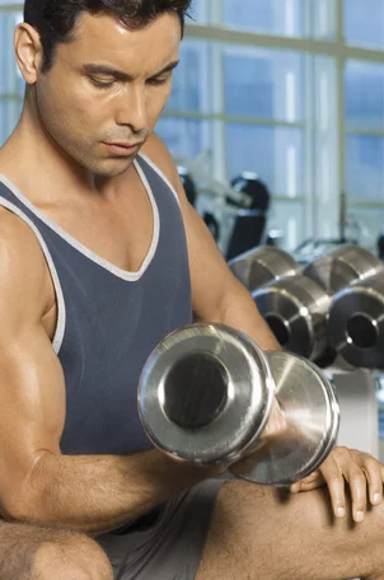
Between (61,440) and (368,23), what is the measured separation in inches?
97.5

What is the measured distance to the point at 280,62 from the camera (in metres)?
4.22

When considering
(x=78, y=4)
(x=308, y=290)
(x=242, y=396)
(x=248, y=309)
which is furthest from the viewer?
(x=308, y=290)

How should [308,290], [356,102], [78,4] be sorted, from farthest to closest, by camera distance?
1. [356,102]
2. [308,290]
3. [78,4]

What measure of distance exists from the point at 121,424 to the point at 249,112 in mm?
2749

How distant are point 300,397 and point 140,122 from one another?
0.43 m

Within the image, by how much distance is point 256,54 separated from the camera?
13.9 ft

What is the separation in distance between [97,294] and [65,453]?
22 centimetres

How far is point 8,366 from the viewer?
5.07ft

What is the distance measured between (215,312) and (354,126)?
6.78 feet

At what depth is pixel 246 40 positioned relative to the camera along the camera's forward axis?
420 cm

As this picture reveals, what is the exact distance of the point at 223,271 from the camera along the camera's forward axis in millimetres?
2016

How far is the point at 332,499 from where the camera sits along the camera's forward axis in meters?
1.62

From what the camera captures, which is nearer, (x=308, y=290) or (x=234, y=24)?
(x=308, y=290)

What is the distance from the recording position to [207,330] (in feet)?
4.37

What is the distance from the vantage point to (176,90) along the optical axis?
4.40m

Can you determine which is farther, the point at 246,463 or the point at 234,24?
the point at 234,24

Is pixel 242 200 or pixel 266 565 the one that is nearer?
pixel 266 565

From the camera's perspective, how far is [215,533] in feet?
5.64

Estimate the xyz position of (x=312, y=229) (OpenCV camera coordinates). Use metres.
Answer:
(0.37, -0.19, 4.00)

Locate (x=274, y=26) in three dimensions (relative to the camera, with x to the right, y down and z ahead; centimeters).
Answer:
(26, -85, 415)

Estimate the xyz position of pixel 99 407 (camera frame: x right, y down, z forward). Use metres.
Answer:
(-0.12, 0.16, 1.72)

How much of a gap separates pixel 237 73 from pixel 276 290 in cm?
158
